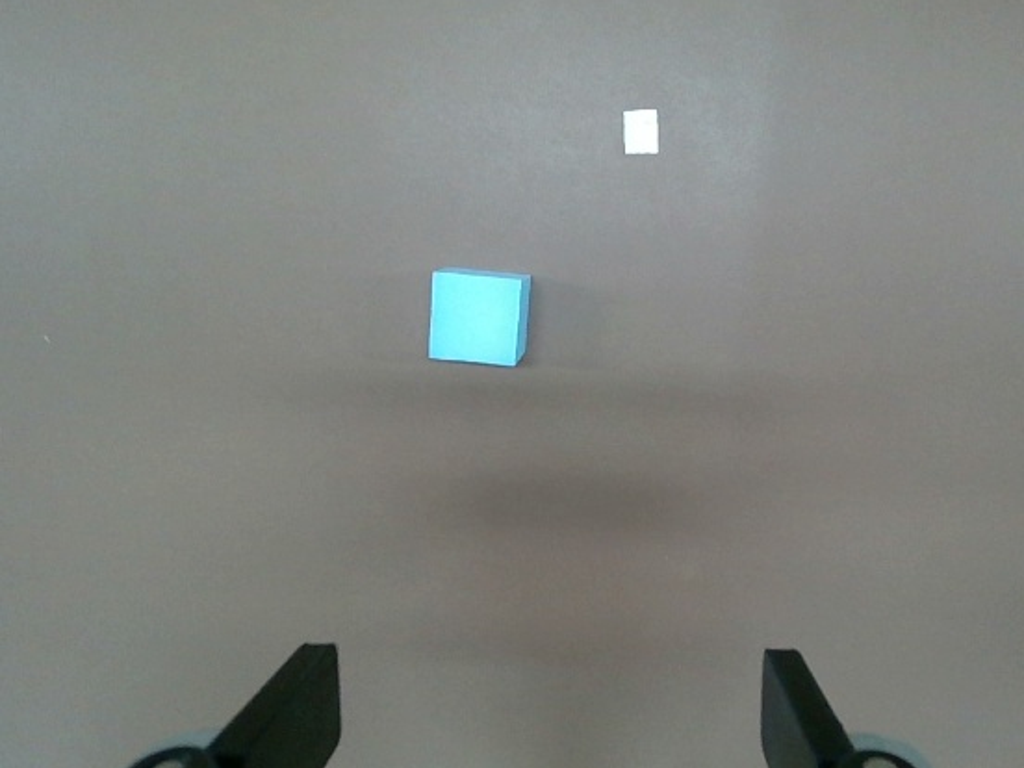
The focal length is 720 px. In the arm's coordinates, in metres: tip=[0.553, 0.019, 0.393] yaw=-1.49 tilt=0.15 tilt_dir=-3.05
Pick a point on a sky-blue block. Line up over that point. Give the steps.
Sky-blue block: at (481, 316)
Going straight down, the gripper lands at: (584, 348)
Gap right in the picture ≈ -0.066 m
Gap up in the picture ≈ 0.034 m
Picture right, in the arm's axes = (cos(yaw), sin(yaw)) = (cos(-1.49), sin(-1.49)) = (0.081, -0.997)
Picture up, in the arm's axes = (-sin(yaw), cos(yaw)) = (0.997, 0.081)
Move = gap right * picture right + gap up * picture up = -0.066 * (0.081, -0.997) + 0.034 * (0.997, 0.081) = (0.029, 0.069) m
Goal = tip + move = (0.553, 0.019) + (0.029, 0.069) = (0.582, 0.088) m
Length of the move = sqrt(0.029^2 + 0.069^2) = 0.075 m
Lined up to begin with (within 0.02 m)? 0.075 >= 0.02, so no
